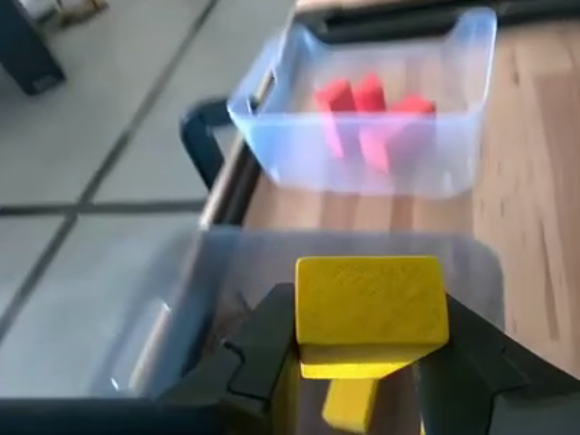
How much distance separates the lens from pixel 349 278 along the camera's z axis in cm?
8.3

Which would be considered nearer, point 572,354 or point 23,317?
point 572,354

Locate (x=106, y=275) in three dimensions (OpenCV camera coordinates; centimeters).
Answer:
(-65.6, 21.0, 171.7)

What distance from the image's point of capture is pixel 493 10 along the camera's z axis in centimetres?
48.5

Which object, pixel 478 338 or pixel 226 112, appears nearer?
pixel 478 338

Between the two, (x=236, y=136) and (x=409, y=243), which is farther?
(x=236, y=136)

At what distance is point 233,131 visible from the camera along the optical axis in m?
0.481

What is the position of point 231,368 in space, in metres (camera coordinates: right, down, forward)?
(-0.008, 0.021, 0.066)

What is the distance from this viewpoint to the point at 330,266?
0.274ft

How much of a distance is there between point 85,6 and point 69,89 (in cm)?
116.6

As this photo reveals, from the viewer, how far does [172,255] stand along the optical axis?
11.73 inches

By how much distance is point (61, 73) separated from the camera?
3091 millimetres

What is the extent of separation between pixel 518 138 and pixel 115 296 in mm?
1512

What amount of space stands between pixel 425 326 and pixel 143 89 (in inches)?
109.98

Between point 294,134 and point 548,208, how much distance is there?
0.625ft

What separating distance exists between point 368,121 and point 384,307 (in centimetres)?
25.9

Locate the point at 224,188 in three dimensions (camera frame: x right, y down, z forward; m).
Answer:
(-0.058, -0.026, 0.423)

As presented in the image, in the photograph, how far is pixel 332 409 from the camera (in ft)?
0.839

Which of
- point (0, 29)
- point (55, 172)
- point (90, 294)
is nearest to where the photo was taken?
point (90, 294)

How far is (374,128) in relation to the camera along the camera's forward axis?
32.6 centimetres

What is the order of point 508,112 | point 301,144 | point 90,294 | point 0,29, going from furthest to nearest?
point 0,29 > point 90,294 > point 508,112 > point 301,144

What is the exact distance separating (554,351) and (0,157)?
2917 millimetres

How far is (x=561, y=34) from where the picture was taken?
1.471 feet
